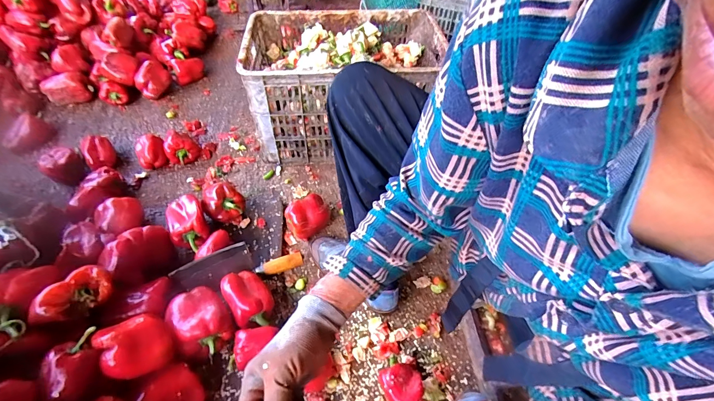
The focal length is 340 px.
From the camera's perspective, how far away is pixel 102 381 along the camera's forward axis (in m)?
0.529

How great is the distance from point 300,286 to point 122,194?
1.920 feet

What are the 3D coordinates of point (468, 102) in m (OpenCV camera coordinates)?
(0.082, -0.072, 0.246)

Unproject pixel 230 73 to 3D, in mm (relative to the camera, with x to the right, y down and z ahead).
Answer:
(-502, -504, 1334)

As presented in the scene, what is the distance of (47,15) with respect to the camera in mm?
1255

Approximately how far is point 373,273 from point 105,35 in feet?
4.656

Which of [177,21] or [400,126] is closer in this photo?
[400,126]

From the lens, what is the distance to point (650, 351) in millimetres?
216

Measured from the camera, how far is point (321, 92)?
830 millimetres

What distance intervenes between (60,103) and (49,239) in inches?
31.77

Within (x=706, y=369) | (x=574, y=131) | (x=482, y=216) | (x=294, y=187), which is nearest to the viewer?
(x=574, y=131)

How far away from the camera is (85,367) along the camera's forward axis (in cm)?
48.3

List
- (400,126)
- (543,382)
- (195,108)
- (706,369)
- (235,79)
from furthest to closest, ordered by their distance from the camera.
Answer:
(235,79) > (195,108) > (400,126) > (543,382) > (706,369)

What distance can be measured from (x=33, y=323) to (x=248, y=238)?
0.385 metres

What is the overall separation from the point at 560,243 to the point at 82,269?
0.687 m

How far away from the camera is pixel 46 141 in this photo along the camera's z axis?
1.052 metres

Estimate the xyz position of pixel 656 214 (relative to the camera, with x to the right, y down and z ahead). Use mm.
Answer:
(168, 8, 189)

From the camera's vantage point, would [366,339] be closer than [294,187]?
Yes

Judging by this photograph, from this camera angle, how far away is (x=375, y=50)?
102.0 cm

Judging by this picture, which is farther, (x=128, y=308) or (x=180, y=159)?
(x=180, y=159)

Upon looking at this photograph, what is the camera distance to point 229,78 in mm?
1313

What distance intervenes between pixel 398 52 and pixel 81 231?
0.920 meters

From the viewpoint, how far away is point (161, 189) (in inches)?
35.91
